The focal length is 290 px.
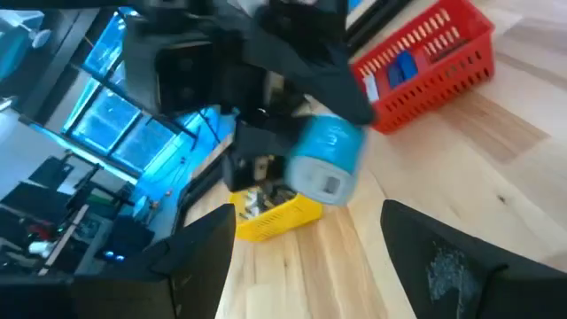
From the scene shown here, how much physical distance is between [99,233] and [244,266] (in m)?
3.700

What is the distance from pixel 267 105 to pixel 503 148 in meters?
0.201

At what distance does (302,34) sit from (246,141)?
0.239 feet

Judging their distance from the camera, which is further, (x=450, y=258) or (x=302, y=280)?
(x=302, y=280)

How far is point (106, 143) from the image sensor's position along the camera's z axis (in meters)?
4.513

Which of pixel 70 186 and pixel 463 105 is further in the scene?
pixel 70 186

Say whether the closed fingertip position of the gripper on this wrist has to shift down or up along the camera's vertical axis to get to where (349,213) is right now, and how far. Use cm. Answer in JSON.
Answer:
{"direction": "down", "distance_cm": 3.9}

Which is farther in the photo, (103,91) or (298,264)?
(103,91)

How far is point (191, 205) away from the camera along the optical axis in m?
0.713

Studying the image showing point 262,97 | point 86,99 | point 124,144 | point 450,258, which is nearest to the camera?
point 450,258

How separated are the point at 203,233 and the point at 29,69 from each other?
527.3 cm

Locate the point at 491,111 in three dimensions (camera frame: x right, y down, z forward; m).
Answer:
(0.192, -0.048, 0.265)

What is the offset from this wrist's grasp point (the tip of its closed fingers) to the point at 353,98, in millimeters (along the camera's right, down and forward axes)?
(22, -49, 26)

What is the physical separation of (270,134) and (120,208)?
471.0 cm

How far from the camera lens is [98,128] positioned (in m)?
4.420

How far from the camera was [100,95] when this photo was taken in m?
4.281

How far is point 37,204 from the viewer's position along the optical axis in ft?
10.913

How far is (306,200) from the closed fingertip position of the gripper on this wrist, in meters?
0.214

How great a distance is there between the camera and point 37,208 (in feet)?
10.782

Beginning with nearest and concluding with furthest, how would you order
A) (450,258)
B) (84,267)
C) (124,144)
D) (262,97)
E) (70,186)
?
(450,258) → (262,97) → (84,267) → (70,186) → (124,144)

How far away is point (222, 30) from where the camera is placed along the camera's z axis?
0.566 ft

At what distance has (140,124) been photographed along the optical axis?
454.6 cm

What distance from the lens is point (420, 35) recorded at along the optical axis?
35.2 centimetres

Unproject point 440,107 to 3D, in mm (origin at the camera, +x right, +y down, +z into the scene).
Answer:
(170, -60, 312)

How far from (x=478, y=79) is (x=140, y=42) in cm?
30.4

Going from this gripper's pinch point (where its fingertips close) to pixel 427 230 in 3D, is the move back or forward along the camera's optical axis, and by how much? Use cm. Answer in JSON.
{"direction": "back", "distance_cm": 3.1}

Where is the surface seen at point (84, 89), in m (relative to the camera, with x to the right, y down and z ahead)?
(-2.946, -1.076, 4.168)
